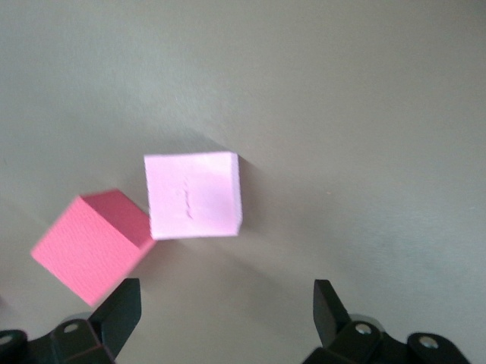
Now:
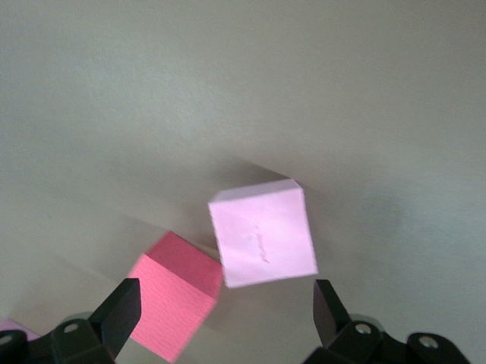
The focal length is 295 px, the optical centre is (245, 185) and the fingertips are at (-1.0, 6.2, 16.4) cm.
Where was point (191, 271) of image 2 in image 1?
[125, 222]
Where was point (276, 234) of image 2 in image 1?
[203, 193]
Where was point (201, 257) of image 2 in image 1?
[139, 214]
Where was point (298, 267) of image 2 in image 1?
[220, 227]
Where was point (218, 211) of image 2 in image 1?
[152, 164]
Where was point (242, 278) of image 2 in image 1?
[166, 231]
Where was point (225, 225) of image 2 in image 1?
[157, 178]
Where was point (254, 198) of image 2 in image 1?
[187, 157]
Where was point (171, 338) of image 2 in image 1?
[93, 281]
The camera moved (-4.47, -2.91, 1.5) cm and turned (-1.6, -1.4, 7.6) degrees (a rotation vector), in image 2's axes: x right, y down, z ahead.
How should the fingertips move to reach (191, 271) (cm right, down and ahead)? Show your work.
Same point in image 1: (125, 222)
Lens distortion: small
Without the rotation = (125, 222) rotated by (1.6, 1.4, -7.6) degrees = (139, 228)
Shift in x = 139 - 191 = -52 px
Pixels from centre = 139 - 245 = -106 px
Depth = (focal length × move right - pixels from centre × move ahead) / shift = (295 × (-4.47) - (-106) × 1.5) / (-52) = (-1318.65 - (-159)) / (-52) = -1159.65 / (-52) = 22.3 cm
Right of the camera = (x - centre x) × depth / focal length = (191 - 245) × 22.3 / 295 = -4.1 cm
Down from the camera = (y - centre y) × depth / focal length = (271 - 185) × 22.3 / 295 = 6.5 cm
Offset = (right, down, depth) - fingertips = (-4.1, 6.5, 22.3) - (-1.0, 6.2, 16.4) = (-3.1, 0.3, 5.9) cm
Is that point where the fingertips would close? no
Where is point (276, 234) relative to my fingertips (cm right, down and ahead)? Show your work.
Same point in image 1: (203, 193)
Lens distortion: small
Without the rotation = (203, 193) rotated by (1.6, 1.4, -7.6) degrees = (211, 190)
Shift in x = 211 - 276 = -65 px
Pixels from centre = 211 - 245 = -34 px
Depth = (focal length × move right - pixels from centre × move ahead) / shift = (295 × (-4.47) - (-34) × 1.5) / (-65) = (-1318.65 - (-51)) / (-65) = -1267.65 / (-65) = 19.5 cm
Right of the camera = (x - centre x) × depth / focal length = (276 - 245) × 19.5 / 295 = 2.0 cm
Down from the camera = (y - centre y) × depth / focal length = (234 - 185) × 19.5 / 295 = 3.2 cm
Offset = (right, down, depth) - fingertips = (2.0, 3.2, 19.5) - (-1.0, 6.2, 16.4) = (3.0, -3.0, 3.1) cm
Is that point where the fingertips would close? no
